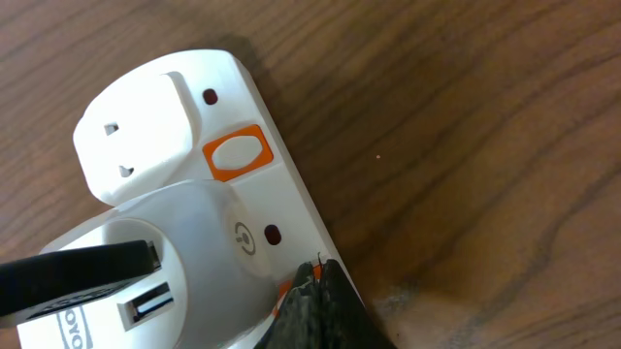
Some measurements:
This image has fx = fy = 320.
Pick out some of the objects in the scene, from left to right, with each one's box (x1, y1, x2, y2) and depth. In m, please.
- white plug adapter: [17, 180, 278, 349], 0.072 m
- white power strip: [18, 50, 344, 349], 0.108 m
- white plug adapter: [74, 74, 194, 206], 0.114 m

